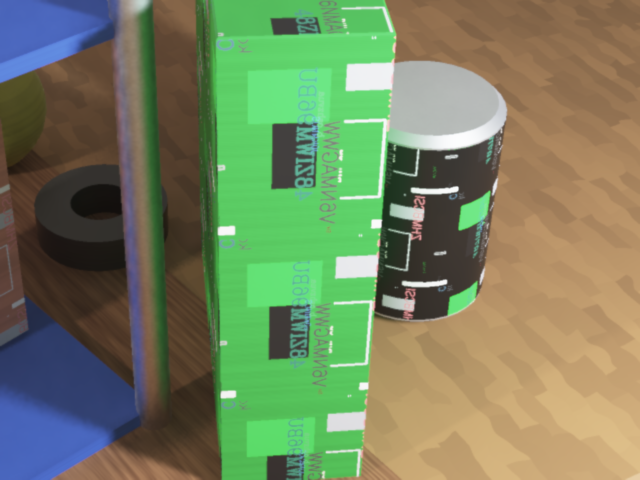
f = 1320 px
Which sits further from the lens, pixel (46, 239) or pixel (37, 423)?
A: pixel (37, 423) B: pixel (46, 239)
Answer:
B: pixel (46, 239)
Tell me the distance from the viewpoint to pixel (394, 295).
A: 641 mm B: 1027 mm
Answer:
A: 641 mm
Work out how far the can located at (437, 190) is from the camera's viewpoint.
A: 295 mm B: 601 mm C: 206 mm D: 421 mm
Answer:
B: 601 mm
